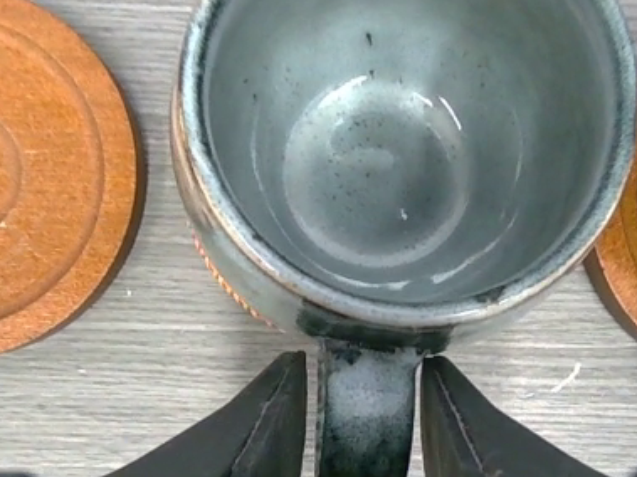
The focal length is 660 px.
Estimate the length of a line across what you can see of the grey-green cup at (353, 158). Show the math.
Physical span ≈ 7.3 cm
Edges: (185, 34), (539, 295)
Span in the image = √((539 − 185)² + (295 − 34)²) = 440 px
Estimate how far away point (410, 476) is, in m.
0.21
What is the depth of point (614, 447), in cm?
21.1
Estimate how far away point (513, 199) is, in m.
0.14
